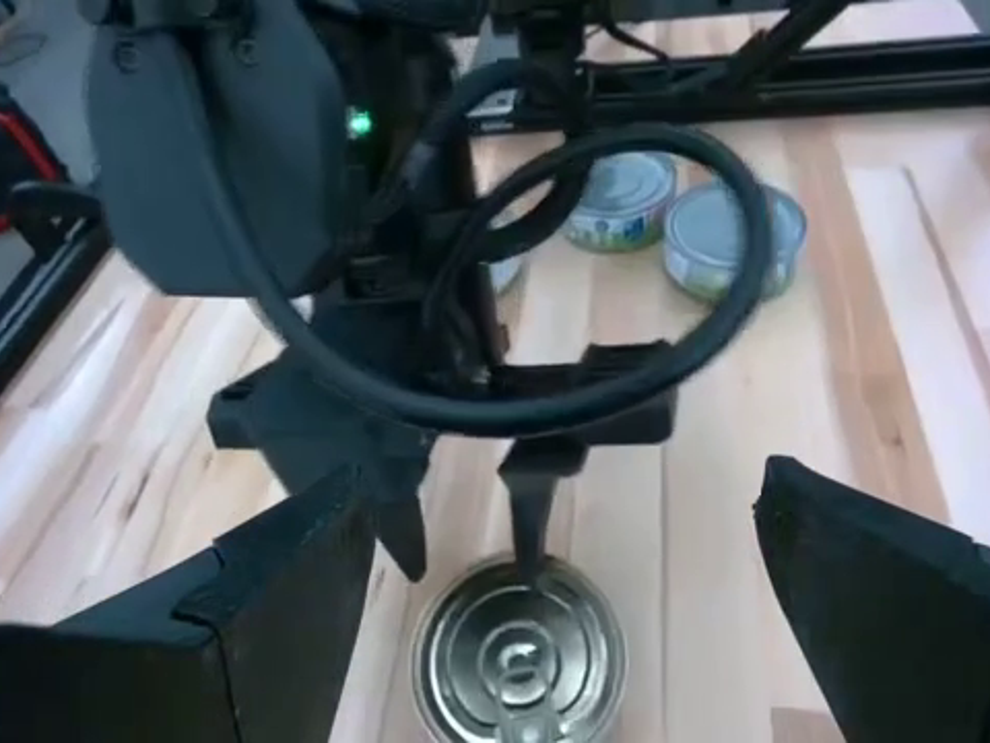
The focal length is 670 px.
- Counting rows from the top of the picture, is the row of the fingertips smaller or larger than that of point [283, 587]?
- The row number is smaller for the fingertips.
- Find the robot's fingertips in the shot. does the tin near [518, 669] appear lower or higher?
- The tin near [518, 669] is lower in the shot.
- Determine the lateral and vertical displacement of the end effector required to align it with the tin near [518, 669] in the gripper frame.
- In gripper coordinates, pointing the fingers straight at the tin near [518, 669] calls for a shift of 4 millimetres left and 142 millimetres down.
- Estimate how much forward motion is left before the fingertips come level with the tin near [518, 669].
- Roughly 111 millimetres ahead of the tips.
